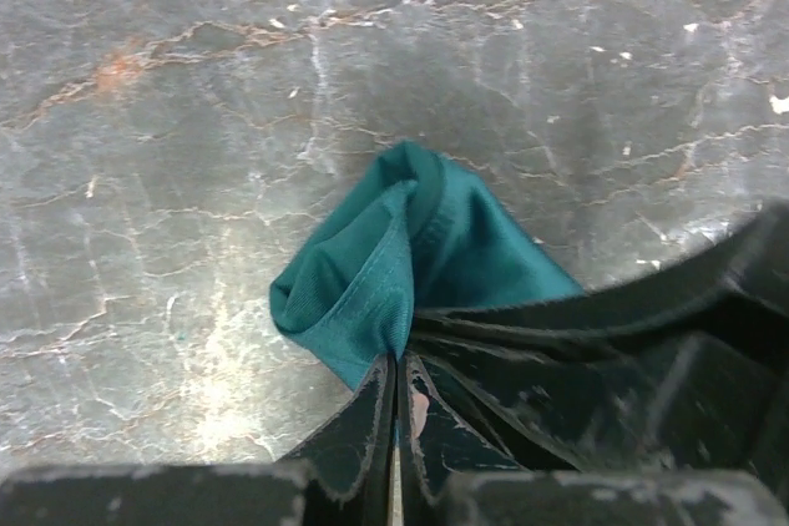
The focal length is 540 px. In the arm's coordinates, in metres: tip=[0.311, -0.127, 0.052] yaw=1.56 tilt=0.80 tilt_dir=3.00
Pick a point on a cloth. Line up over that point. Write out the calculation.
Cloth: pixel (334, 293)
Where the gripper would land: (382, 342)
Error right in the image ≈ -0.017 m
Error up in the image ≈ 0.020 m
Image right, in the arm's axes = (cos(yaw), sin(yaw)) = (cos(1.56), sin(1.56)) = (0.011, 1.000)
Image up, in the arm's axes = (-sin(yaw), cos(yaw)) = (-1.000, 0.011)
Move = error right × image right + error up × image up = -0.017 × (0.011, 1.000) + 0.020 × (-1.000, 0.011) = (-0.020, -0.017) m
New position = tip + move = (0.311, -0.127) + (-0.020, -0.017) = (0.291, -0.144) m
Distance to move = √((-0.020)² + (-0.017)²) = 0.026 m
Lined up to begin with (within 0.02 m)? 0.026 ≥ 0.02, so no
